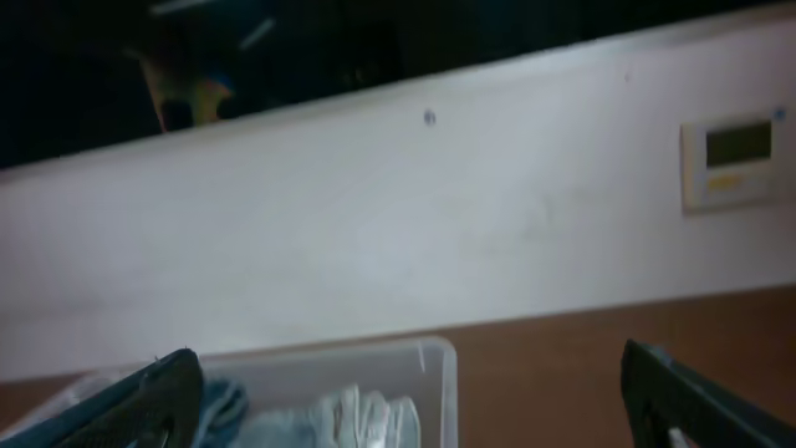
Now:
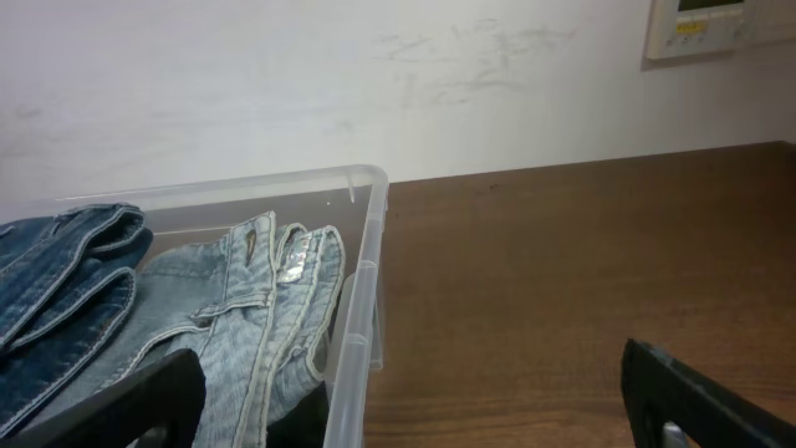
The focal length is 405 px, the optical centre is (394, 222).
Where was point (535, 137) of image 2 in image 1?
[587, 280]
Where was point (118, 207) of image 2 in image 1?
[230, 383]
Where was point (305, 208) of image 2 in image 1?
[381, 376]
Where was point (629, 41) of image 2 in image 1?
[666, 194]
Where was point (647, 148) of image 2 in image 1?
[704, 287]
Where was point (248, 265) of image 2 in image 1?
[335, 439]
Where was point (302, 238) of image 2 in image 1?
[382, 412]
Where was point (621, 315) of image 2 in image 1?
out of view
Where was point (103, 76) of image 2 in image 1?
[207, 241]
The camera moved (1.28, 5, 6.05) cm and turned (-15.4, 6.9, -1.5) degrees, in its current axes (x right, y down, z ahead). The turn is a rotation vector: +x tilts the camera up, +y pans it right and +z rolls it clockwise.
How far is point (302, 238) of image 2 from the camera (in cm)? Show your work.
Same point in image 1: (382, 412)
Lens distortion: small
Corrected for the turn = (382, 412) rotated by (15.4, -6.9, 1.5) degrees = (332, 292)
Disparity in y = 292 - 238 = 54 px
Pixels from centre = 292 - 222 = 70 px
Depth = (focal length × move down - pixels from centre × move ahead) / disparity = (405 × 5 - 70 × 6.05) / 54 = (2025 - 423.5) / 54 = 1601.5 / 54 = 29.7 cm
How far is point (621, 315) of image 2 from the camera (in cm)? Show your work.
Same point in image 1: out of view, so can't triangulate
Estimated depth ≈ 33.4 cm
